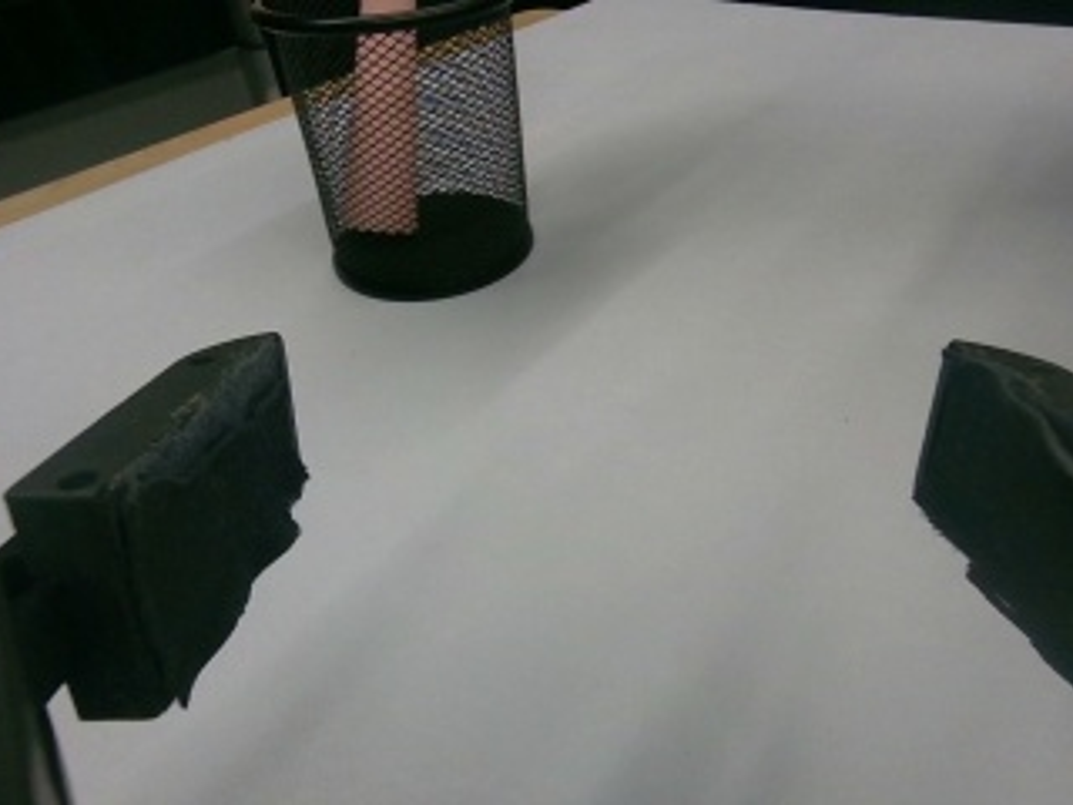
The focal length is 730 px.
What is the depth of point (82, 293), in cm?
30.1
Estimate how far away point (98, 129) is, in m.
1.527
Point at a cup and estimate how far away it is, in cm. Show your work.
Location: (424, 172)
Opposite edges: (309, 153), (519, 134)
Size in the image = sqrt((519 - 309)^2 + (153 - 134)^2) = 211 px
True size: about 7.4 cm
Distance = focal length * true size / size in the image = 730 * 7.4 / 211 = 25.6 cm
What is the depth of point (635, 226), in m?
0.314
